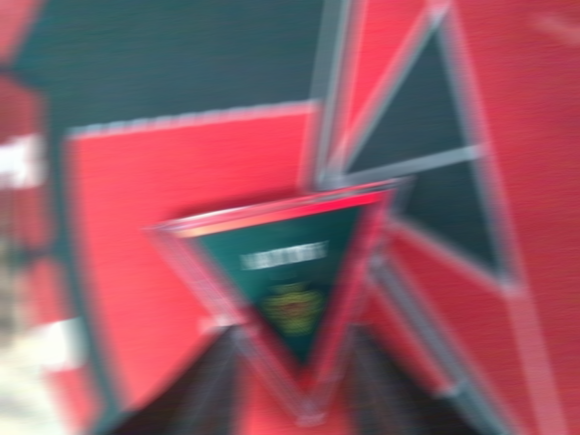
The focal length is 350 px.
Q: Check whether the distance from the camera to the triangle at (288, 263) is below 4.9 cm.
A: no
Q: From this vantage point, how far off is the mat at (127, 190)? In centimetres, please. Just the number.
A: 10.8
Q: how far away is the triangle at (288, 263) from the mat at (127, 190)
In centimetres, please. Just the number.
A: 5.5
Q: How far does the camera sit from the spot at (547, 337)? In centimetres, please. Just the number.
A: 9.4
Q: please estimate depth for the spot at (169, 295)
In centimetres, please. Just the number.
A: 10.7
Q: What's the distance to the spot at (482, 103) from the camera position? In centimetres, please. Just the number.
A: 9.6
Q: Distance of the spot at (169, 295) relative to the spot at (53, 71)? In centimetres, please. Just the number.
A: 8.1
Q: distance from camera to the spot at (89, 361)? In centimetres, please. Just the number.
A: 11.0
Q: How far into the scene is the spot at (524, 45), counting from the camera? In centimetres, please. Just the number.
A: 9.5
